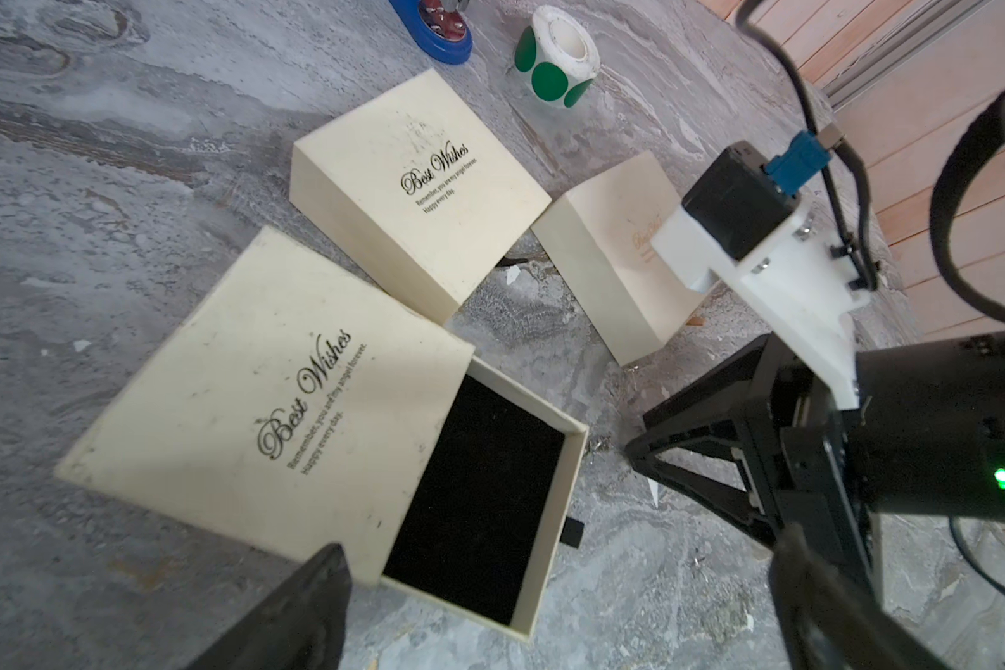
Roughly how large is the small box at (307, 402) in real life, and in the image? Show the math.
Physical size ≈ 13.6 cm
Edge pixels: (157, 350), (570, 495)
Size in the image = sqrt((570 - 157)^2 + (495 - 350)^2) = 438 px
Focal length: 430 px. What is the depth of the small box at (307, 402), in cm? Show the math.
Depth = focal length * physical size / size in the image = 430 * 13.6 / 438 = 13.4 cm
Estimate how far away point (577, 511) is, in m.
0.200
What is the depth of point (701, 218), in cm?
15.4
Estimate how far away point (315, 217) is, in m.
0.174
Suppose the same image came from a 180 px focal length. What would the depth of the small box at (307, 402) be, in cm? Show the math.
Depth = focal length * physical size / size in the image = 180 * 13.6 / 438 = 5.6 cm
